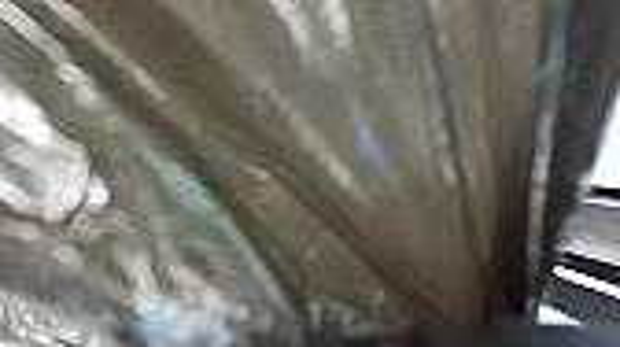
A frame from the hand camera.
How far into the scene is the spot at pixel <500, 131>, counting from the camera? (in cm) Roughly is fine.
~9 cm

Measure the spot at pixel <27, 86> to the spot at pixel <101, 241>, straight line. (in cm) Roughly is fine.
~5 cm

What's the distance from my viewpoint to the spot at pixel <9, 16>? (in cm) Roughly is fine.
~9 cm

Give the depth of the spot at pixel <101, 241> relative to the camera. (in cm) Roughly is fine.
~10 cm

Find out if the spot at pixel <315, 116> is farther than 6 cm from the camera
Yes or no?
yes

